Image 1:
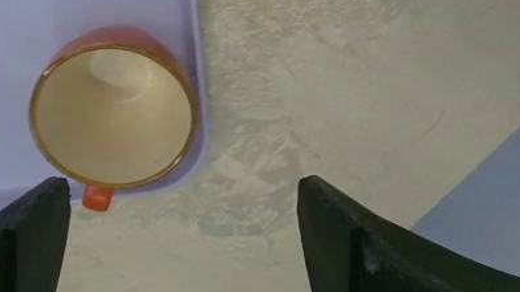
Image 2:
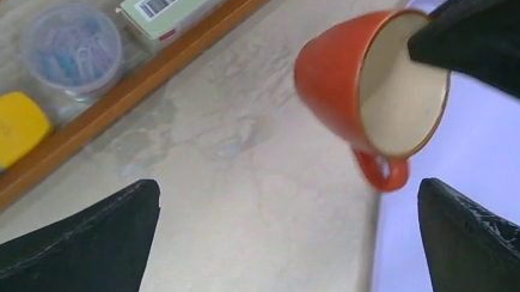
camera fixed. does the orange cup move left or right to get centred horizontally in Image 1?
right
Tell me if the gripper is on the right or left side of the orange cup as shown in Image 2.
left
